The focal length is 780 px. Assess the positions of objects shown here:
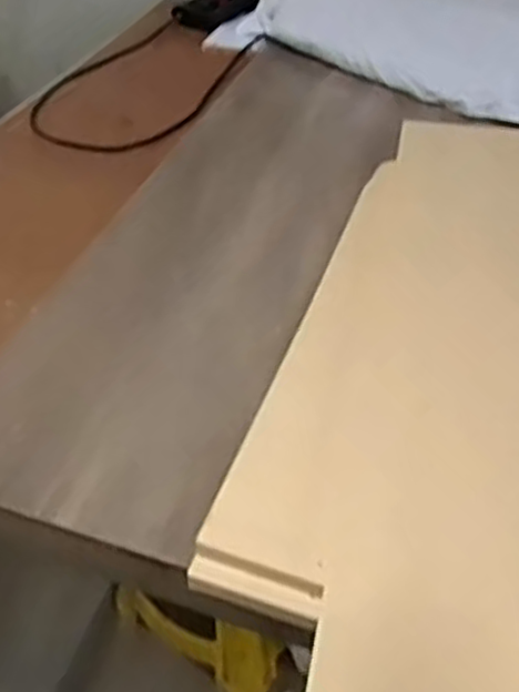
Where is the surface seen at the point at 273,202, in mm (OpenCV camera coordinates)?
(15, -175, 912)

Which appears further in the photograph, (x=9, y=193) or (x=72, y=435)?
(x=9, y=193)

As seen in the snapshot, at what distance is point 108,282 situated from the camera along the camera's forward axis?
2.534 ft

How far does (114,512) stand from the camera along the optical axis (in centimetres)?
58.6

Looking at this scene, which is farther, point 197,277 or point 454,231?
point 454,231

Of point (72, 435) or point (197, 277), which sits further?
point (197, 277)

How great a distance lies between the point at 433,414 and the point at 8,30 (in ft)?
4.193

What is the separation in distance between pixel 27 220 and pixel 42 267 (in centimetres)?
8.8

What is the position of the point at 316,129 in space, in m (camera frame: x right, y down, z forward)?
(0.074, -0.289, 0.998)

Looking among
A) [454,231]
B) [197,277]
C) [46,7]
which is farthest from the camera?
[46,7]

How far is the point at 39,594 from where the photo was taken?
1.229 meters

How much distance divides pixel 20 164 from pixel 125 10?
0.773 meters

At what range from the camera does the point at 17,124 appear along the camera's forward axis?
1.063 m

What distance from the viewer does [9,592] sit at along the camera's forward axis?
3.997 feet

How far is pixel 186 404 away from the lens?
68.2 centimetres

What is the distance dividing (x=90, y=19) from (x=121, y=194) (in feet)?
2.978

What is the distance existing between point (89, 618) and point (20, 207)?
67.6cm

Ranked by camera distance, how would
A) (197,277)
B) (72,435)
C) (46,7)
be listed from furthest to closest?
(46,7)
(197,277)
(72,435)

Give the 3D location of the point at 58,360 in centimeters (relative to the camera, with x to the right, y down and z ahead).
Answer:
(-18.4, 1.0, 70.1)

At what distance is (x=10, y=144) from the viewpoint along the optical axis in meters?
1.024

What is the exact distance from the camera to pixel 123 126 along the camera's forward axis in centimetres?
106.6

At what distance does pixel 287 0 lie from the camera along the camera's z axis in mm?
1217

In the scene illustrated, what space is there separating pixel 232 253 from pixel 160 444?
26.4 cm
